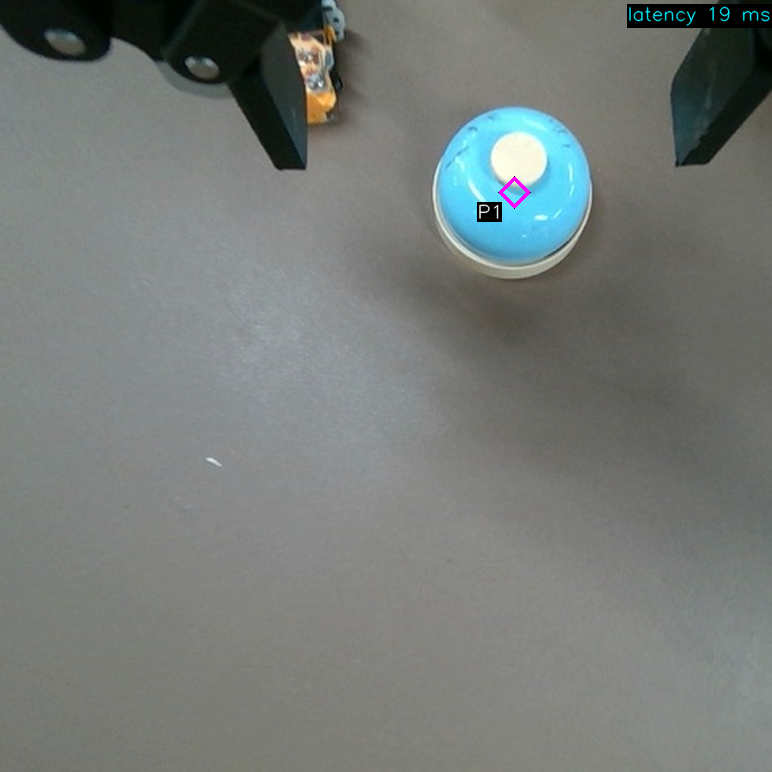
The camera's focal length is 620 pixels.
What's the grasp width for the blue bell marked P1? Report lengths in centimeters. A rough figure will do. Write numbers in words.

six centimetres

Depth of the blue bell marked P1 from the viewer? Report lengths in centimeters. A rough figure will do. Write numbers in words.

twenty-two centimetres

